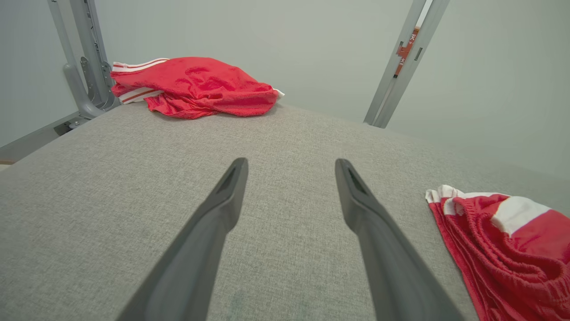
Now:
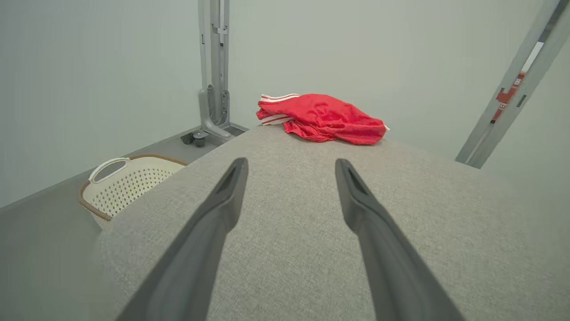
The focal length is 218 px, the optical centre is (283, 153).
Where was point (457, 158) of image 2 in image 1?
[365, 119]
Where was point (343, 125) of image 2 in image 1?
[221, 94]
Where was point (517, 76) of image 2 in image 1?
[413, 32]
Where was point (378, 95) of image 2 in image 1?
[285, 57]
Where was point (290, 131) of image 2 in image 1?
[153, 108]
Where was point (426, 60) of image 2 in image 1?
[327, 13]
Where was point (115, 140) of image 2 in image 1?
out of view
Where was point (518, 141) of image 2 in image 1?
[417, 95]
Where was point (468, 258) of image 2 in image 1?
[348, 245]
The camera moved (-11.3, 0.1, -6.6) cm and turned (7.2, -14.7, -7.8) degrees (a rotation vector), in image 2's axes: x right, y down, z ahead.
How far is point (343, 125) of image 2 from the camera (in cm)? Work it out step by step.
In image 1: (221, 94)
Lens distortion: small
With the camera's turn undone = (221, 94) rotated by (-7.2, 14.7, 7.8) degrees = (285, 120)
Parallax in x = 285 - 343 = -58 px
Pixels from centre = 285 - 283 = 2 px
Depth = (focal length · move right - pixels from centre · move ahead) / parallax = (218 · (-11.3) - 2 · (-6.6)) / (-58) = (-2463.4 - (-13.2)) / (-58) = -2450.2 / (-58) = 42.2 cm
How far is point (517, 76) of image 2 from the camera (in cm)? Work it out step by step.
In image 1: (413, 32)
Lens distortion: too large to triangulate
Depth ≈ 55.8 cm
